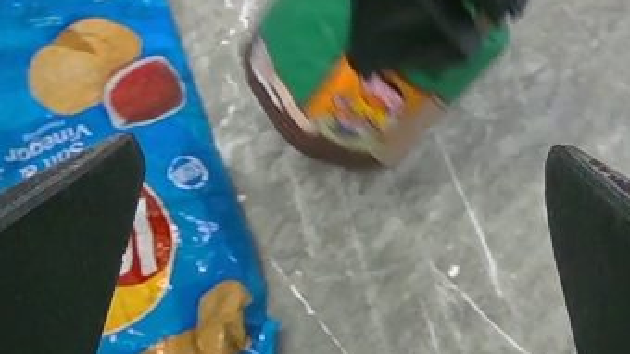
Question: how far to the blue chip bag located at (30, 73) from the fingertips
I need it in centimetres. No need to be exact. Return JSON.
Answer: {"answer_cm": 39}

